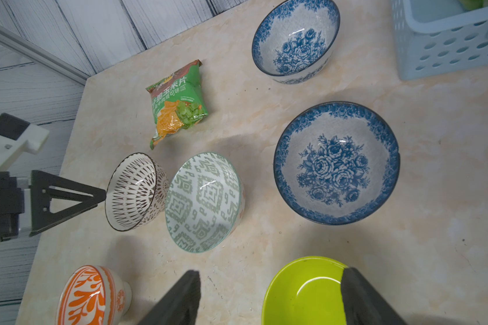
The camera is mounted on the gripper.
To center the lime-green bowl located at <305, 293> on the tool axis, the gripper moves 3.9 cm to the right and 12.7 cm down.
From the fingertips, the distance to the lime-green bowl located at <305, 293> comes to 14.8 cm.
